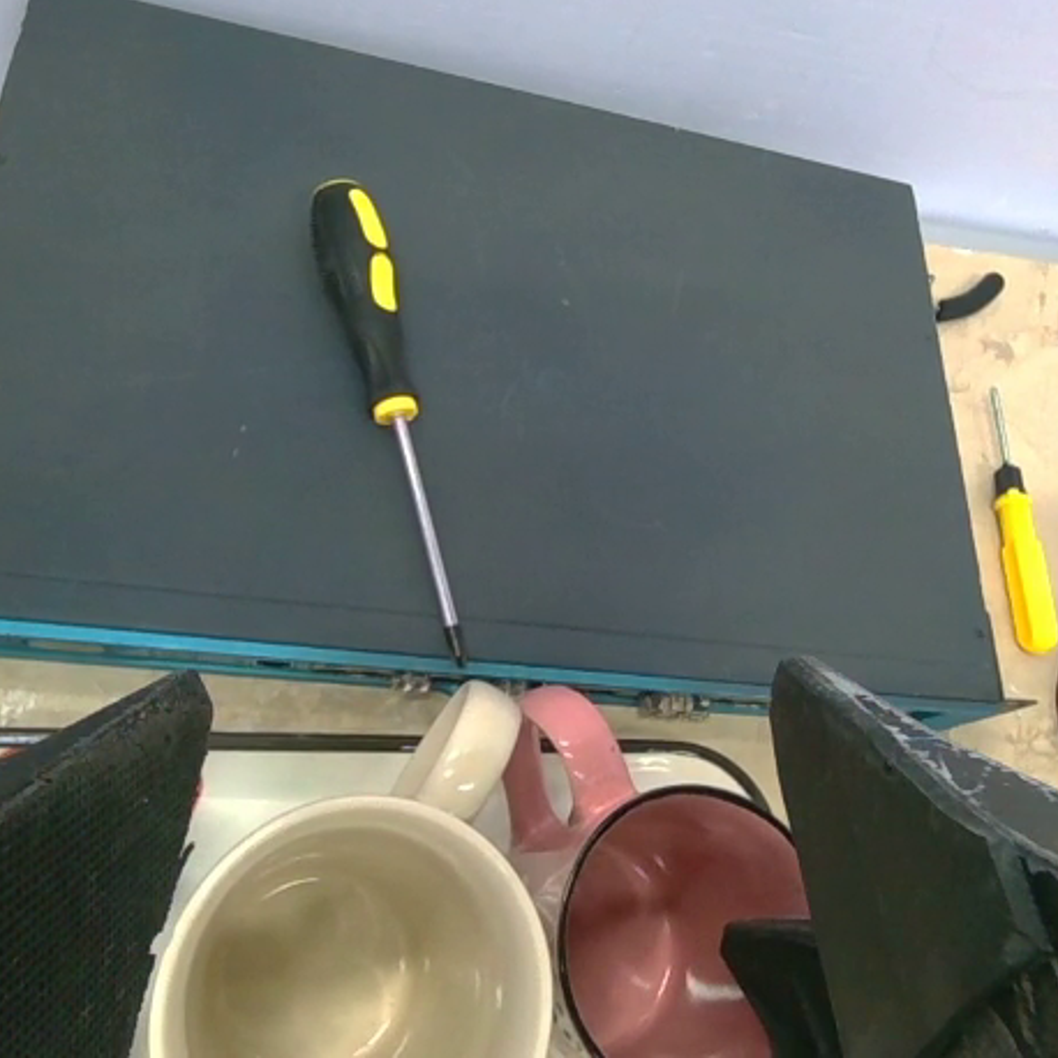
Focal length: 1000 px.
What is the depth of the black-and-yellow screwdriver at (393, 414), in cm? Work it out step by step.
Real size ~ 19.6 cm
Edge pixels: (335, 180), (455, 659)
Size in the image = sqrt((455 - 335)**2 + (659 - 180)**2) = 494 px
Distance = focal length * real size / size in the image = 1000 * 19.6 / 494 = 39.7 cm
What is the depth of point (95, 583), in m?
0.34
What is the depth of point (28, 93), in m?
0.40
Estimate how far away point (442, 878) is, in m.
0.27
